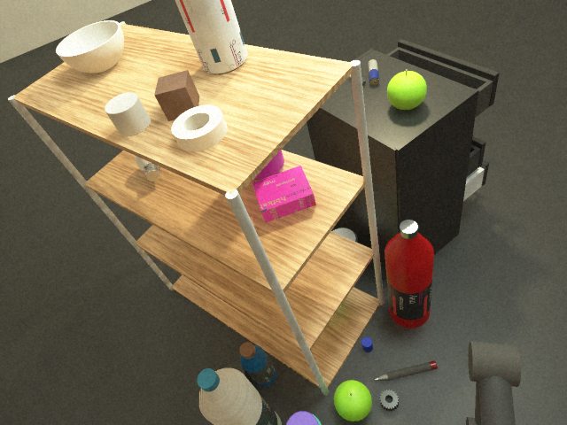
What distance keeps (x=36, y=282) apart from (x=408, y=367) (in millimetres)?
1097

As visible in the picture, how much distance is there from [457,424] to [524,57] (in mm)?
1235

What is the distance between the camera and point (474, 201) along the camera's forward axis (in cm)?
110.0

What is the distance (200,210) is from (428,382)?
57.0cm

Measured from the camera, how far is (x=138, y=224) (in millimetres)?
1337

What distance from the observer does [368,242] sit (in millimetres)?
1014

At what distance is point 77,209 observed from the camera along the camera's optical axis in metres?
1.457

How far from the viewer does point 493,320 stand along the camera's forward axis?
894 millimetres

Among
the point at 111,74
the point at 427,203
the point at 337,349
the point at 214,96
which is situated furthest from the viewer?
the point at 337,349

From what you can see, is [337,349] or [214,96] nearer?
[214,96]

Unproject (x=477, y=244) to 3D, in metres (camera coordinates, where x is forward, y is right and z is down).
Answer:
(1.017, 0.472, 0.079)

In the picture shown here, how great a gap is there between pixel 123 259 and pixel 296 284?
2.197 feet

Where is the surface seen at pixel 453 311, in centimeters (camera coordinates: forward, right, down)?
(92.6, 37.5, 21.9)

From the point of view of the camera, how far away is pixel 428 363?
853 millimetres

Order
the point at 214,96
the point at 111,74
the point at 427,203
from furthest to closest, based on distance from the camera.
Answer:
the point at 427,203
the point at 111,74
the point at 214,96

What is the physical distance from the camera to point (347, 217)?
102.6cm

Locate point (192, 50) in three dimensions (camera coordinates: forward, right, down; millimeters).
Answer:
(644, -140, -250)

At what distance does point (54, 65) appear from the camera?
7.616ft

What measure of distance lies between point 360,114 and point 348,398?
537 millimetres

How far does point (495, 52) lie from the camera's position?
1.487 meters

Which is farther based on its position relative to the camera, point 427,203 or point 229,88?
point 427,203

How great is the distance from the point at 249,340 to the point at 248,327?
3.1 cm

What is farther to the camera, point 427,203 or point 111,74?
point 427,203
